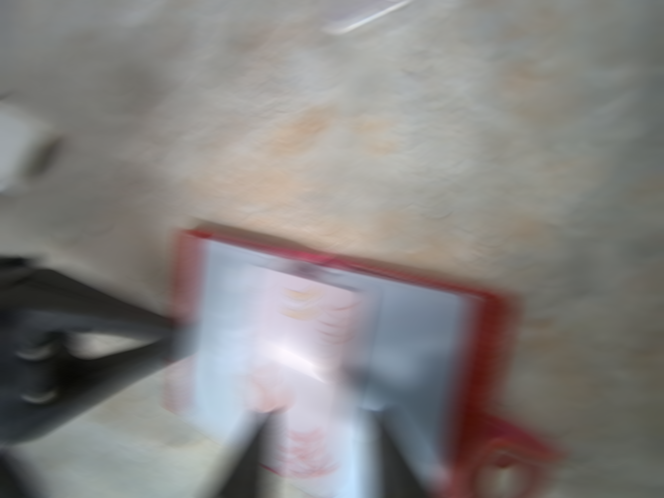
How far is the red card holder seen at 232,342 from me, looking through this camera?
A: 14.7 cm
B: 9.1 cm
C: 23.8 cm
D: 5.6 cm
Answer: A
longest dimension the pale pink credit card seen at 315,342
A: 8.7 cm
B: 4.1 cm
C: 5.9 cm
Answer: A
